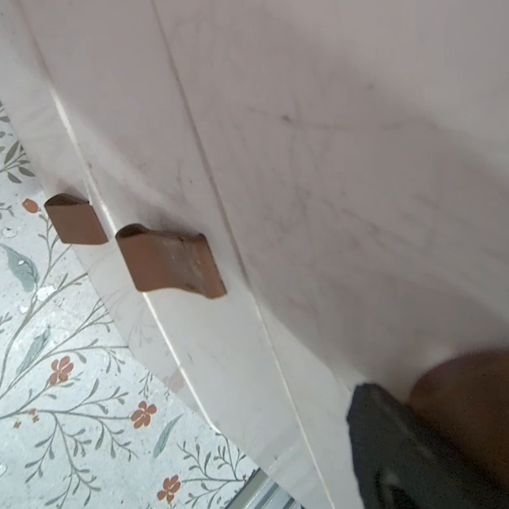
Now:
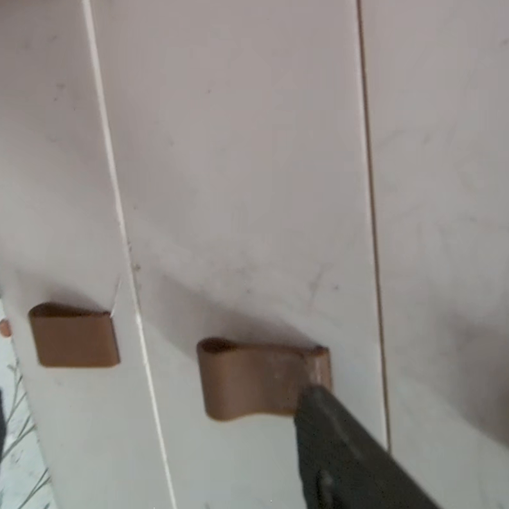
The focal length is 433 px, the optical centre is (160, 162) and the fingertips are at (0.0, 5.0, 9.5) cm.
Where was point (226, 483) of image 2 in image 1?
[191, 339]
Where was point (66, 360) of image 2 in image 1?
[73, 239]
